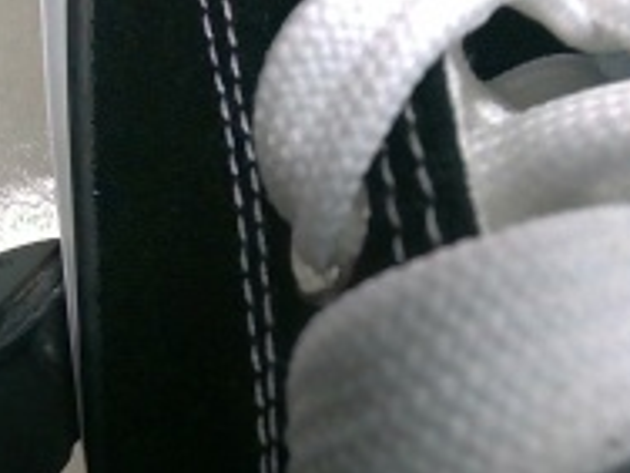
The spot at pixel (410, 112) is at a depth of 6.1 cm.
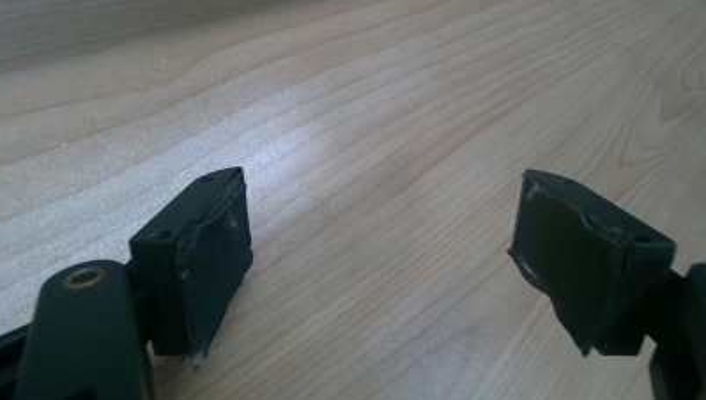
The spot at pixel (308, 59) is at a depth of 14.6 cm.
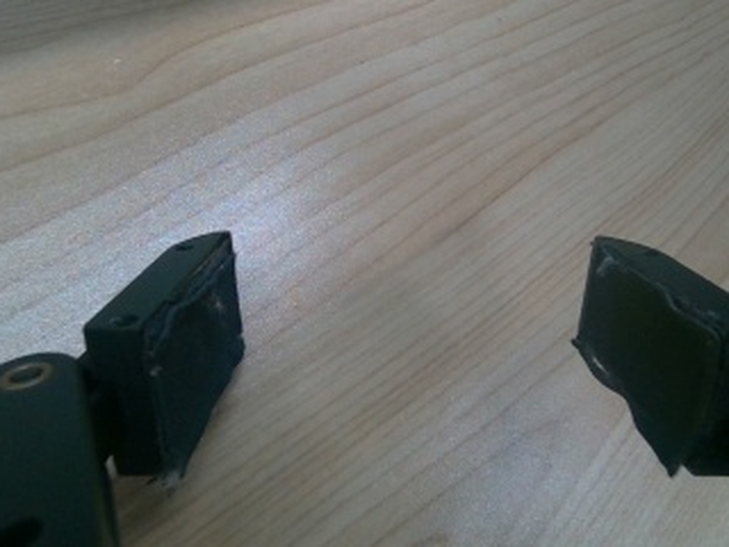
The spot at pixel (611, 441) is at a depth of 12.5 cm.
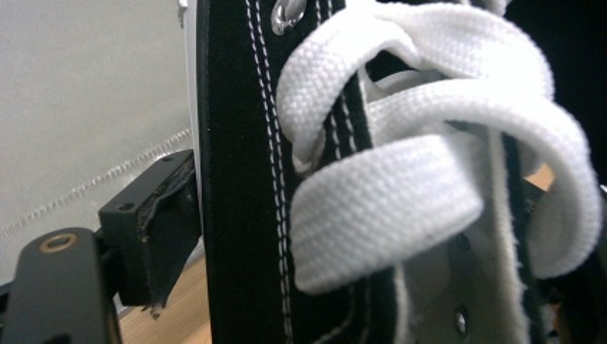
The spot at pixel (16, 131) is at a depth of 31.4 cm.
